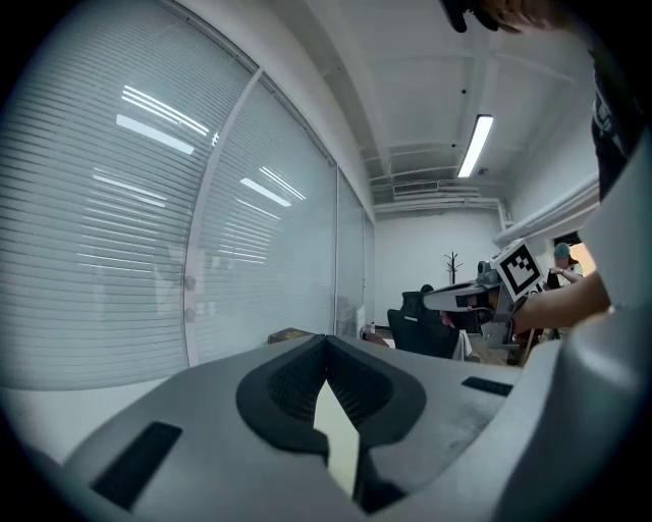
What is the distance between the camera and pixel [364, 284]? 2.31 m
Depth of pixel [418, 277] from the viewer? 2.98 m
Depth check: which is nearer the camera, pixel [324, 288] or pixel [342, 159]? pixel [324, 288]
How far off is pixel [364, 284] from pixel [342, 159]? 1.75 m
